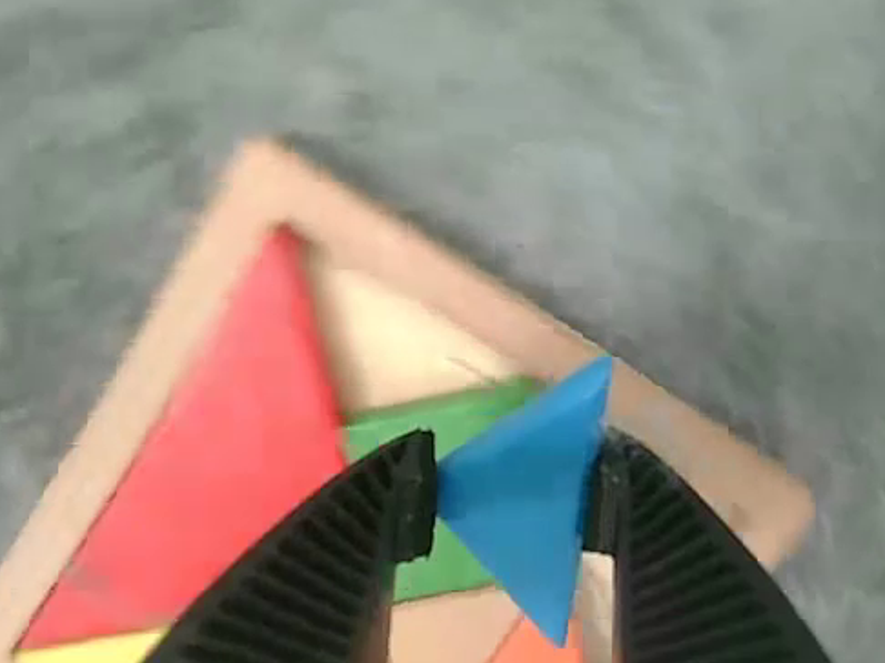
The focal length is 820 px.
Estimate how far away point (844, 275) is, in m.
0.162
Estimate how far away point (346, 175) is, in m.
0.151
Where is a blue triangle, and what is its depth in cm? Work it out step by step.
Position in the image: (525, 494)
Edges: (439, 473), (586, 501)
Size in the image = sqrt((586 - 439)^2 + (501 - 473)^2) = 150 px
Physical size: about 2.3 cm
Depth = focal length * physical size / size in the image = 820 * 2.3 / 150 = 12.6 cm
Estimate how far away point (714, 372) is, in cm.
16.4
